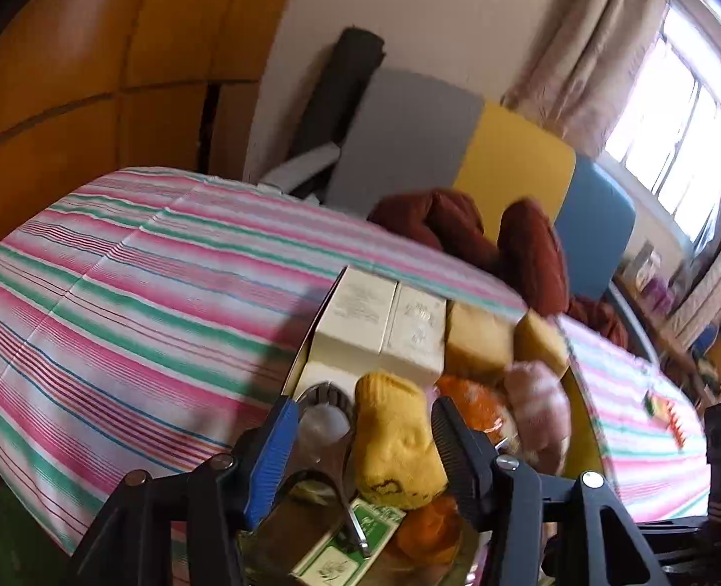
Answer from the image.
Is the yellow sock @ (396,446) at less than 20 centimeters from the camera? yep
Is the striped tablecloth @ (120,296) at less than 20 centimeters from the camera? nope
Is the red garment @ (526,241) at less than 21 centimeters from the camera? nope
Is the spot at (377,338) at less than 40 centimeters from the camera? yep
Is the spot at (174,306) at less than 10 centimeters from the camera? nope
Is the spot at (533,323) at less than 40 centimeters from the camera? yep
